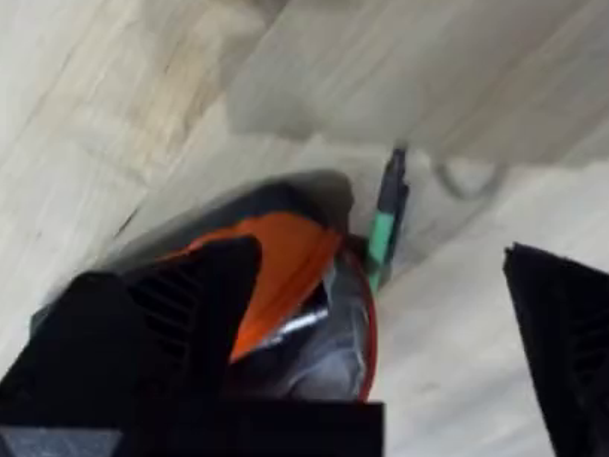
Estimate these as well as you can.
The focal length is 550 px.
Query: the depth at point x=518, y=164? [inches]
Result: 9.9 in
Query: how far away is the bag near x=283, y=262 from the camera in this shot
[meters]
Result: 0.236 m
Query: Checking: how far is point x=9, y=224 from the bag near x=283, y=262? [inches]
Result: 7.3 in
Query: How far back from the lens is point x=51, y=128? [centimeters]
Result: 28.7 cm
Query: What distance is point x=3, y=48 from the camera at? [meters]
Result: 0.265 m
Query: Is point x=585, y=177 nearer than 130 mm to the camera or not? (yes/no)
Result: no
